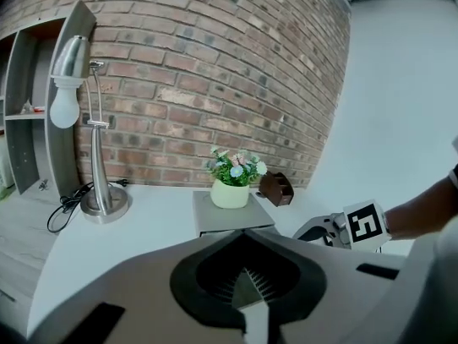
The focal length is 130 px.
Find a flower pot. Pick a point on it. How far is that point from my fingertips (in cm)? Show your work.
Where the fingertips would meet: pixel (250, 227), depth ≈ 11.0 cm
Flower pot: pixel (225, 196), depth ≈ 37.9 cm
Ahead = object depth - fingertip depth = 37.9 - 11.0 = 26.9 cm
Right of the fingertips ≈ -5.7 cm
Down from the fingertips ≈ 2.9 cm
Total distance = √(ahead² + right² + down²) = √(26.9² + (-5.7)² + 2.9²) = 27.6 cm
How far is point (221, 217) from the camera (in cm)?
34.9
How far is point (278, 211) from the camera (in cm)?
55.0
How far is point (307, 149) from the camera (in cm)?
80.0
